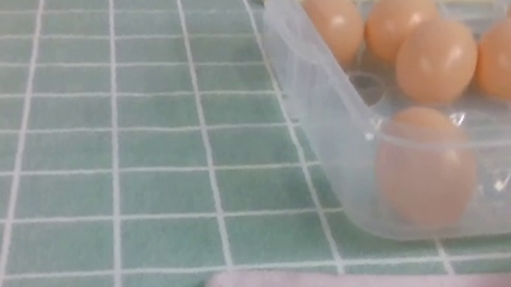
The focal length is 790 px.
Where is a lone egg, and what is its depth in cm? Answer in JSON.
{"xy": [427, 168], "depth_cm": 31.1}
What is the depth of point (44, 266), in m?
0.33
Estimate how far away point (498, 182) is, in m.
0.32
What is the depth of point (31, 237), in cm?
34.8
